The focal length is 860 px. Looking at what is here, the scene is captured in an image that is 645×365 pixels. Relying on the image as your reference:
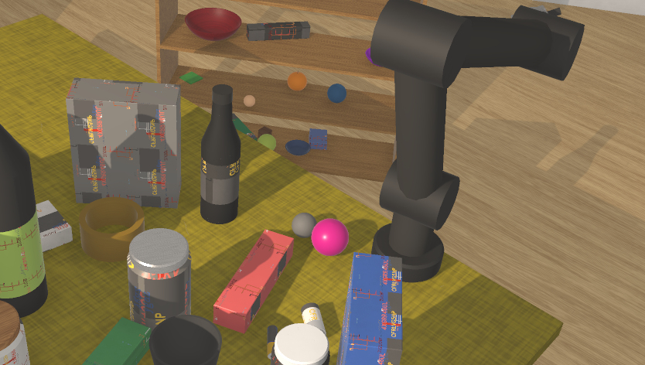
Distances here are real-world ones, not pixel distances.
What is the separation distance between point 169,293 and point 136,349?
3.27 inches

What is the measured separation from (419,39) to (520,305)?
0.51 metres

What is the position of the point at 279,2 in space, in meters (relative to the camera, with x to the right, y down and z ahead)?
(-0.132, -0.552, 2.629)

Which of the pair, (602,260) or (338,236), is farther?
(602,260)

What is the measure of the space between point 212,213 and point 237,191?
0.173 ft

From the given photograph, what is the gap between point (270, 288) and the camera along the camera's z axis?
124.5 cm

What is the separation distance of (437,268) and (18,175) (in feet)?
2.03

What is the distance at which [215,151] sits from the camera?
1.27 meters

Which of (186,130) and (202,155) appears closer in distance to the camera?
(202,155)

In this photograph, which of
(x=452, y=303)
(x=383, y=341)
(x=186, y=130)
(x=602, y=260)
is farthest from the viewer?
(x=602, y=260)

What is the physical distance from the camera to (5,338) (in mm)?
1001

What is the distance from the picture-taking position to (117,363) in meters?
1.07

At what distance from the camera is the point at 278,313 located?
3.995ft

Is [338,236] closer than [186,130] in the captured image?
Yes

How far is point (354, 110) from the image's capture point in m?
2.94

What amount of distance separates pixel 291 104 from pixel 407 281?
1709 millimetres

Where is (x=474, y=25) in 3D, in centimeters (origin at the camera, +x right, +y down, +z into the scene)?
(18.3, -18.9, 103.0)

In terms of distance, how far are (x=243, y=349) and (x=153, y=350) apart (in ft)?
0.50

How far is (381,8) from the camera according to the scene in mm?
2667

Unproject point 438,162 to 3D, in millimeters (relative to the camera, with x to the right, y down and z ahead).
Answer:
(157, -28, 1156)

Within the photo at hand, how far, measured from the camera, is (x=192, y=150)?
151.1 centimetres

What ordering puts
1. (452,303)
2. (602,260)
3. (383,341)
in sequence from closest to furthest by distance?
(383,341), (452,303), (602,260)

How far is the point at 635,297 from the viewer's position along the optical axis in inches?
103.72
